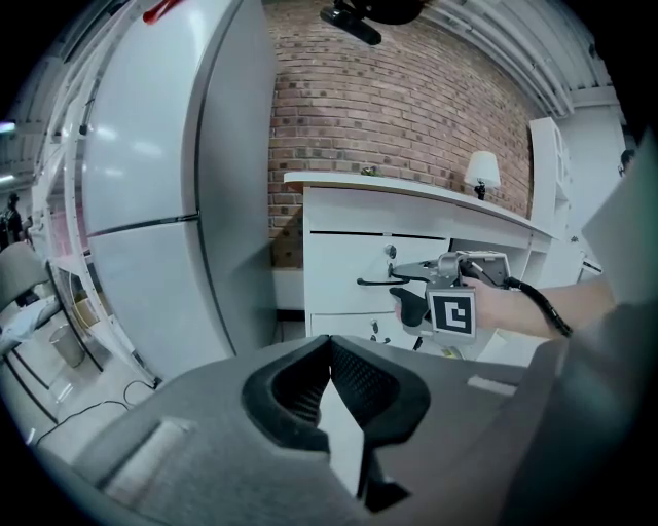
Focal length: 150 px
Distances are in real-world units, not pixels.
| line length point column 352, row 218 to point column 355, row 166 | 0.607 m |
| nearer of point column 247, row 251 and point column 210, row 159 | point column 210, row 159 |
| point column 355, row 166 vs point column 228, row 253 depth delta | 0.353 m |
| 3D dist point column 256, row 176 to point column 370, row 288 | 0.560 m |
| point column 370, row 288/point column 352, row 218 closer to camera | point column 352, row 218 |
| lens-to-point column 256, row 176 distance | 0.516 m |
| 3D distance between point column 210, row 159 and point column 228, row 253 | 0.226 m |
